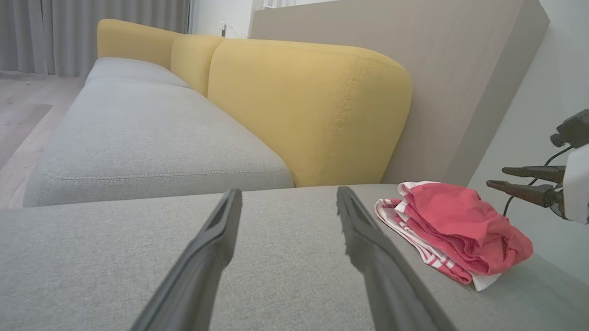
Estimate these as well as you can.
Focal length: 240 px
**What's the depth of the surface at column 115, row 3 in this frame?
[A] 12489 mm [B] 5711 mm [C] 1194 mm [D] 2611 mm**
D

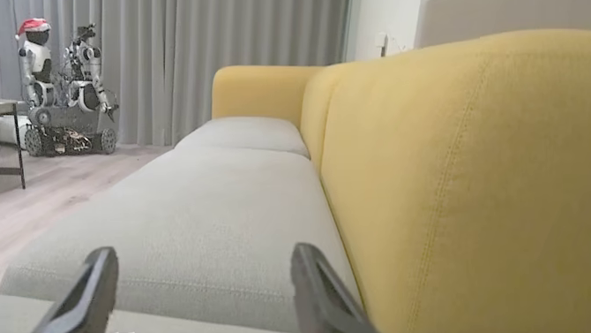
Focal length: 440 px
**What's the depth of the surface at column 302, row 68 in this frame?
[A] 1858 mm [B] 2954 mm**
B

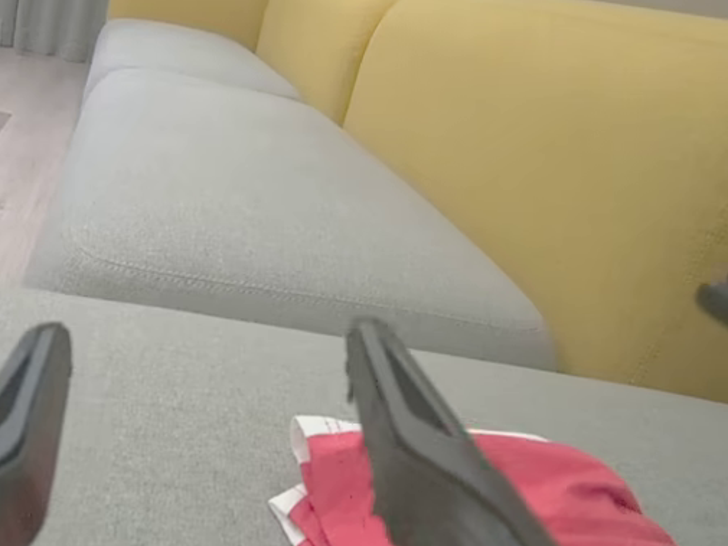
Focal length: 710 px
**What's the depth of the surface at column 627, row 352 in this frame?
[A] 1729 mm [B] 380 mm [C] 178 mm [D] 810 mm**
D

